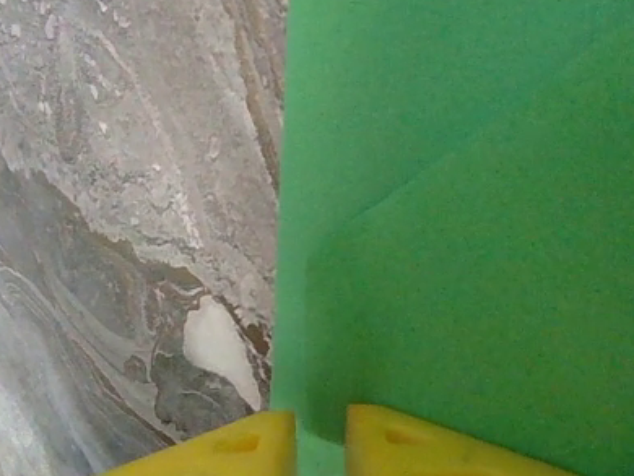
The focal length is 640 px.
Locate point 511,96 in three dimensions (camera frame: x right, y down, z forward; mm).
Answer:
(20, -15, 65)

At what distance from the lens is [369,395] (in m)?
0.090

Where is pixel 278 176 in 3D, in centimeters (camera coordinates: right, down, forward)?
(-0.6, -0.9, 9.2)

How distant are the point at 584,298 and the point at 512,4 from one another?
0.031 metres

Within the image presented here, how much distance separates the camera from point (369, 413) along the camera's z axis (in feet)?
0.287

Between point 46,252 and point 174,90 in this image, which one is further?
point 46,252

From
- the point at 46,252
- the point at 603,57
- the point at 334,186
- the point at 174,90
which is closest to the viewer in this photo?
the point at 603,57

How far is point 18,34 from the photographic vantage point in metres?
0.135

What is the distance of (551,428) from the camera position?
0.072 m

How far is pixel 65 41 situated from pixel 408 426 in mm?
96

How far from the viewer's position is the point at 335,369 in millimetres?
92

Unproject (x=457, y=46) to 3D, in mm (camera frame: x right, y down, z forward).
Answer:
(15, -20, 66)

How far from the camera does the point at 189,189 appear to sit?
108mm

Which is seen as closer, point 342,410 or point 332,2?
point 332,2

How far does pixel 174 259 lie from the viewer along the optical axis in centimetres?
11.7

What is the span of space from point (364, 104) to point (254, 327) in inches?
1.85

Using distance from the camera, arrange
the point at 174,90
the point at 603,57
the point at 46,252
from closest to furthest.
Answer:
the point at 603,57, the point at 174,90, the point at 46,252

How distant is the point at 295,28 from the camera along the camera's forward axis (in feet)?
0.264

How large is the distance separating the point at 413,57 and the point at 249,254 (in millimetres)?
45

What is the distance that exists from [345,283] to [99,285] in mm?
75

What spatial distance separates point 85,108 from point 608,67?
9.9cm

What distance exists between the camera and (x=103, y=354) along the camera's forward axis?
0.150 m
